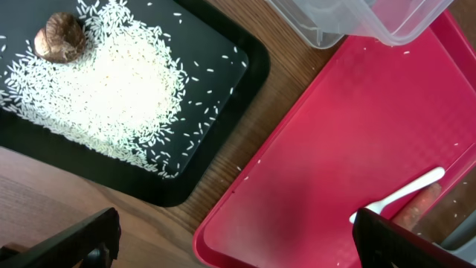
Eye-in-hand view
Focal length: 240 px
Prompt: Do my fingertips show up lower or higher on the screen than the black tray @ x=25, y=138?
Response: The fingertips are lower in the camera image.

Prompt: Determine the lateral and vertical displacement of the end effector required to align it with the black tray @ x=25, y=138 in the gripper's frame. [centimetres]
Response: Go 19.5cm left and 2.7cm down.

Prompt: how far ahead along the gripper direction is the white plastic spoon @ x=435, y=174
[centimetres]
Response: Looks like 22.4cm.

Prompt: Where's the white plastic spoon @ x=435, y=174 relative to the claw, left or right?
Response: right

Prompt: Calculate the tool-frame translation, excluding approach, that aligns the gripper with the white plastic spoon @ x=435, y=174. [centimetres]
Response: Go 29.4cm right and 13.8cm down.

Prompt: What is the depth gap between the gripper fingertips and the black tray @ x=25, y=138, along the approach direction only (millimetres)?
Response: Around 124mm forward.

